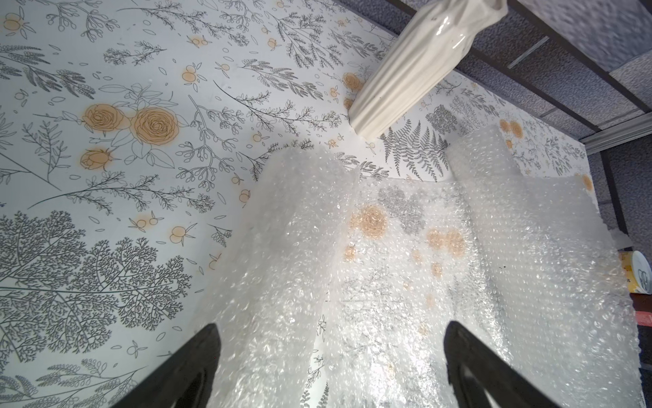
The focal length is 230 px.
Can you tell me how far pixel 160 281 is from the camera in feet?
0.666

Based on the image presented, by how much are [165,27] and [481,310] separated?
21.00 inches

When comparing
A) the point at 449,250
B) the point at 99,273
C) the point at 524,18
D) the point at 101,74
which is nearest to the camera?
the point at 99,273

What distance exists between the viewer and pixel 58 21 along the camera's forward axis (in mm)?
218

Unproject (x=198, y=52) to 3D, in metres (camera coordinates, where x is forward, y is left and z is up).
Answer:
(0.264, 0.151, 0.163)

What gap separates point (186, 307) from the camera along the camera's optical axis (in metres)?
0.206

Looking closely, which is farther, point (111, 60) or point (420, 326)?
point (420, 326)

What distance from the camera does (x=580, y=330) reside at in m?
0.280

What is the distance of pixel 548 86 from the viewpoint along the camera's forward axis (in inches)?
19.98

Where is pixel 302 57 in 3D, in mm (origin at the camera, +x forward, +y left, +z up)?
(321, 38, 191)

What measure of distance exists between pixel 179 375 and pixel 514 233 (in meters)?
0.387

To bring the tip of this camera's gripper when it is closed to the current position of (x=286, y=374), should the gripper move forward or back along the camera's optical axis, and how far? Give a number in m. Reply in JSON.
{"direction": "forward", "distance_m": 0.063}

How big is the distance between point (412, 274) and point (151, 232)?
298 millimetres

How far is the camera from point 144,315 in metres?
0.193

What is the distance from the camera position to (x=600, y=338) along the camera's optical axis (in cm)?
27.4

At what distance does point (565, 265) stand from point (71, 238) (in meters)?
0.528

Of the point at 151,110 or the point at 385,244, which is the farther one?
the point at 385,244

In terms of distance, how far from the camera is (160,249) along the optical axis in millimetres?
208

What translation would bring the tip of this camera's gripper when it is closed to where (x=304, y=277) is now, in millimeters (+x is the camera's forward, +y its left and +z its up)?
(82, 19, -4)

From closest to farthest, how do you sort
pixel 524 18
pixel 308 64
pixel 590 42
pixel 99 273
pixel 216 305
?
1. pixel 216 305
2. pixel 99 273
3. pixel 308 64
4. pixel 524 18
5. pixel 590 42

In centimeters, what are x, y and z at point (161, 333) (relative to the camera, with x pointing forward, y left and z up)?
(19.5, 14.3, -10.4)

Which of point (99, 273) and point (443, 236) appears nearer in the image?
point (99, 273)

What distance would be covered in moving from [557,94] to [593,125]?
19.1 centimetres

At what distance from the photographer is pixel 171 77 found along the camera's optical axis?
24.7 cm

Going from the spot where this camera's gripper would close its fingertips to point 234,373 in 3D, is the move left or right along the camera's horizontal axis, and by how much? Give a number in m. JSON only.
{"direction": "left", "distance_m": 0.059}

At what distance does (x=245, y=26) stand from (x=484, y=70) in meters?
0.479

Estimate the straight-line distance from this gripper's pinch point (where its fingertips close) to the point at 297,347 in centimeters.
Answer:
9.0
